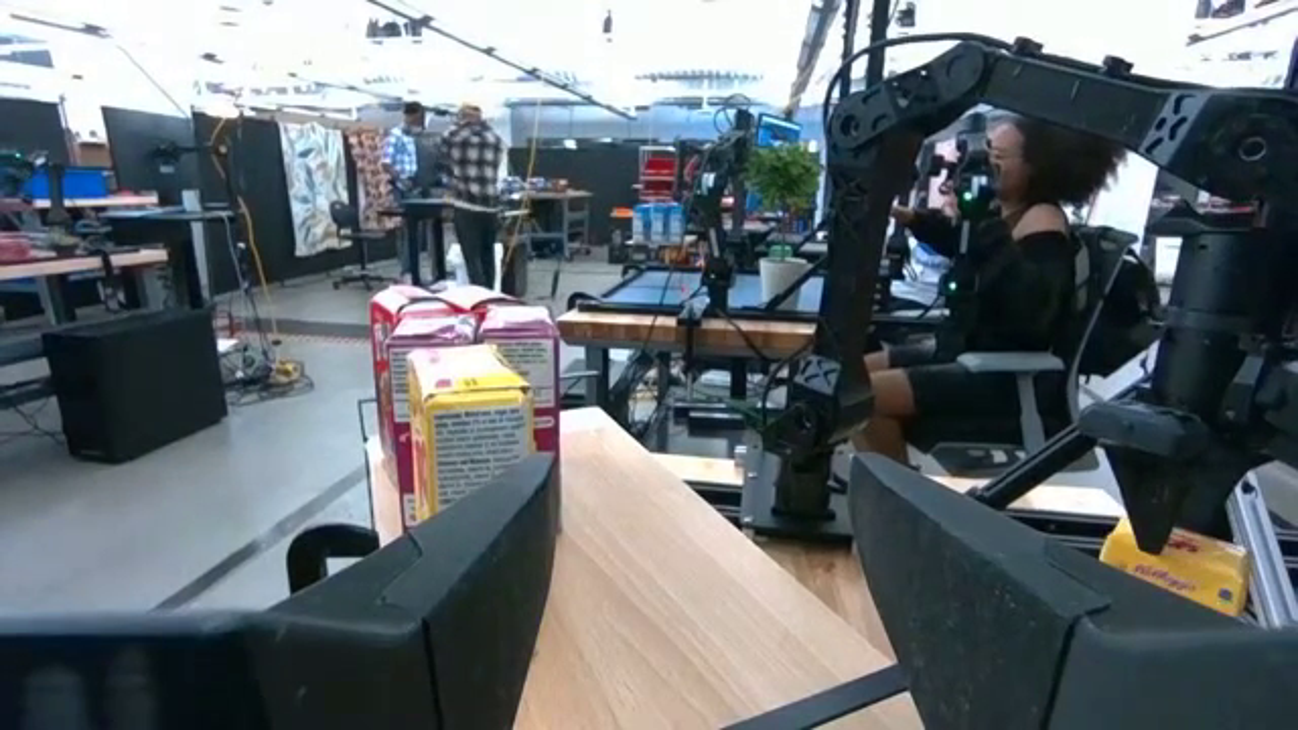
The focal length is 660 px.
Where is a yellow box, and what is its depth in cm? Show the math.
Pixel: (471, 396)
Endpoints: (413, 434), (533, 427)
Size in pixels = sqrt((533 - 413)^2 + (434 - 427)^2) = 120 px
Physical size: about 4.5 cm
Depth = focal length * physical size / size in pixels = 660 * 4.5 / 120 = 24.8 cm
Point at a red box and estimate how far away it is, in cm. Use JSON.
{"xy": [520, 331], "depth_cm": 34.9}
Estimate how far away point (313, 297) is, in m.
5.342
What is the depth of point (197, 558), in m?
2.101
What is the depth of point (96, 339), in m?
2.572
